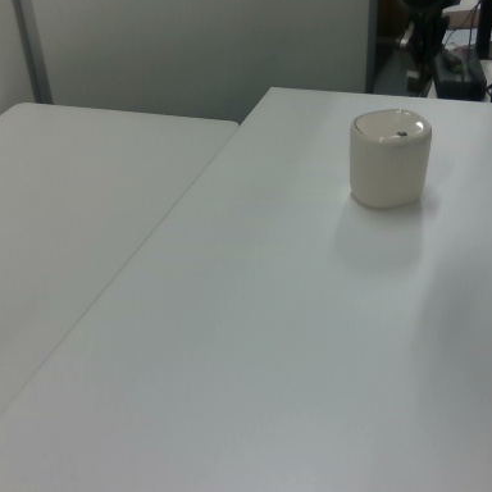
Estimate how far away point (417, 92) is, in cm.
113.1
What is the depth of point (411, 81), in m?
1.118
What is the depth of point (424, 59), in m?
1.093
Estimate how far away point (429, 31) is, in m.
1.055
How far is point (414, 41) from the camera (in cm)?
106.5
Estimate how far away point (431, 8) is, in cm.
102.4
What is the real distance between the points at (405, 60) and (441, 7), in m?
0.081
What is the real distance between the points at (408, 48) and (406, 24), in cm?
3.3
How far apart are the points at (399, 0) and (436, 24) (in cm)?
6.6
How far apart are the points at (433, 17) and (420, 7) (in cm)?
5.2
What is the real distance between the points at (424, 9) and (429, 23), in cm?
4.2
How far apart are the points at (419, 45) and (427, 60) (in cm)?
4.3
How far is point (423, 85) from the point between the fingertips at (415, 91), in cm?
1.5
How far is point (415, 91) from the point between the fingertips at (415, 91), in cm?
1.6
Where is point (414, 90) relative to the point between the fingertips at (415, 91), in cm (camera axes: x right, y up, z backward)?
-0.6, -0.2, 1.5
